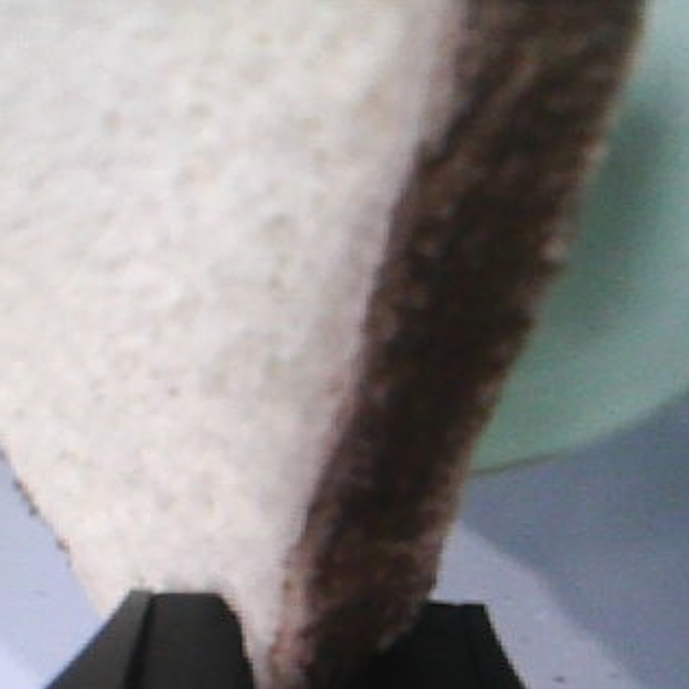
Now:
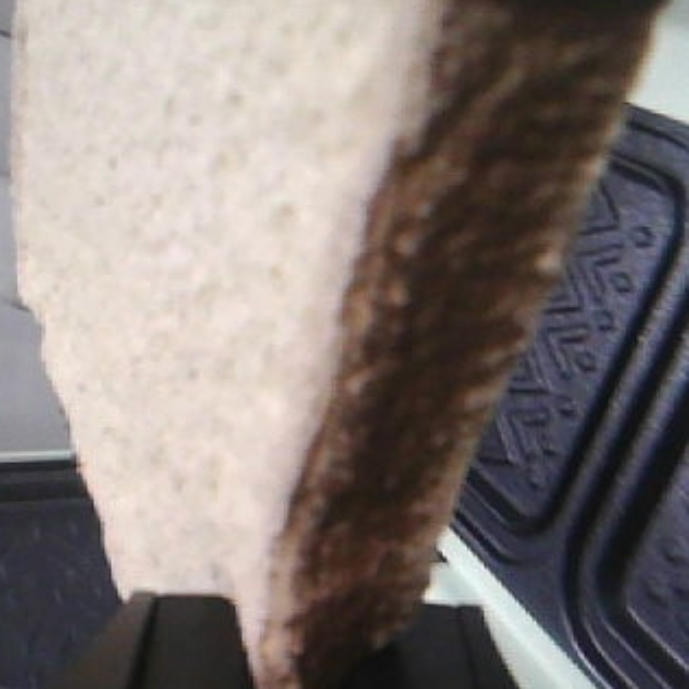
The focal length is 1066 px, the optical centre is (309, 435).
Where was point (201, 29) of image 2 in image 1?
moved
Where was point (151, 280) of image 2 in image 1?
moved
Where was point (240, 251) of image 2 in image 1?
moved
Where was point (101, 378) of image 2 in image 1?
moved
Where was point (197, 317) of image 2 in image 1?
moved
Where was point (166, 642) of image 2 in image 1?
on the gripper
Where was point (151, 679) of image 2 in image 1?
on the gripper
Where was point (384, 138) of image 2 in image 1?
moved
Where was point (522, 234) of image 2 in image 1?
on the gripper
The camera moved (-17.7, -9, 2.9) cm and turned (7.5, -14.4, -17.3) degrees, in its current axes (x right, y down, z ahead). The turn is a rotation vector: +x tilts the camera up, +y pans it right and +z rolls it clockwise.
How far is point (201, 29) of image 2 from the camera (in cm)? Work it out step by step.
In image 1: it moved, so can't triangulate
Depth by eye ≈ 10.9 cm
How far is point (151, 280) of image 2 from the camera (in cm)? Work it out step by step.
In image 1: it moved, so can't triangulate
Depth by eye ≈ 13.1 cm
